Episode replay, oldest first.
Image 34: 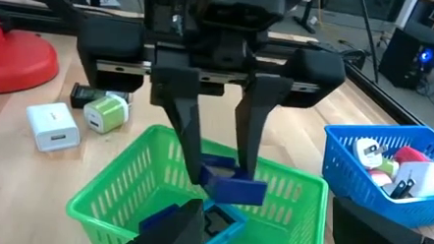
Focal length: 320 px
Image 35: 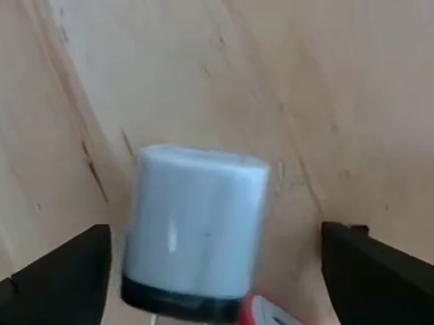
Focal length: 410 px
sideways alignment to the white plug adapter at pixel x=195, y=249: left 1 centimetre
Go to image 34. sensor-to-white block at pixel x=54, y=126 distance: 29 centimetres
